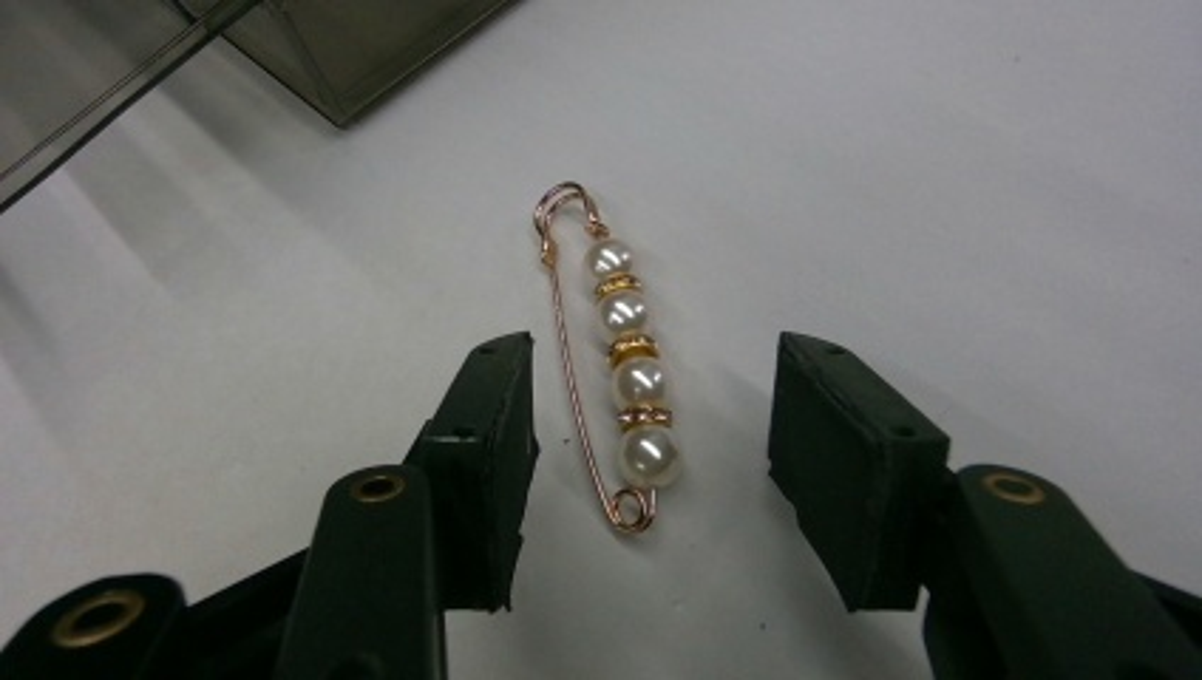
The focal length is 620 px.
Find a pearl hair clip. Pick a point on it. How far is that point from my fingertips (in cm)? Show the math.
Where the fingertips would meet: pixel (648, 375), depth ≈ 11.2 cm
Pearl hair clip: pixel (647, 457), depth ≈ 10.8 cm
Ahead = object depth − fingertip depth = 10.8 − 11.2 = -0.4 cm
Right of the fingertips ≈ 0.0 cm
Down from the fingertips ≈ 1.4 cm
Total distance = √(ahead² + right² + down²) = √((-0.4)² + 0.0² + 1.4²) = 1.5 cm
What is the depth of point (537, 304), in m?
0.132
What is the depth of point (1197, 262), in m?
0.123
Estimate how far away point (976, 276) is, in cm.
12.6
